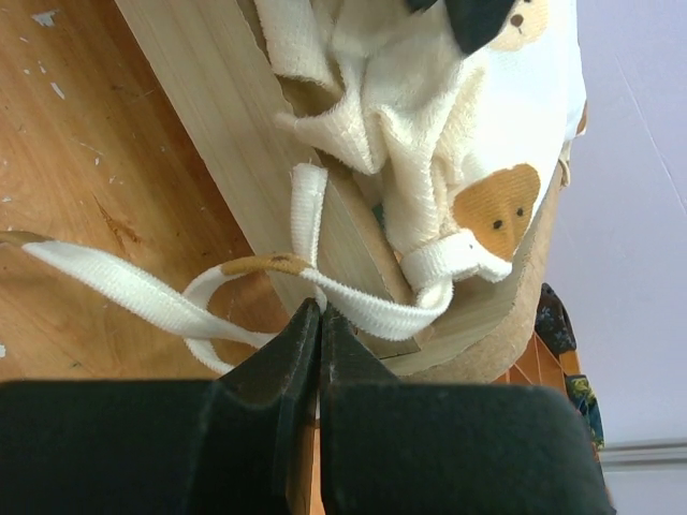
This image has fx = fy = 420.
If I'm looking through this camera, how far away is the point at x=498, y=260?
13.5 cm

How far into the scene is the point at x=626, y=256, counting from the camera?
56.7 cm

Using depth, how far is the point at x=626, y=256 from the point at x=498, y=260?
54.9 cm

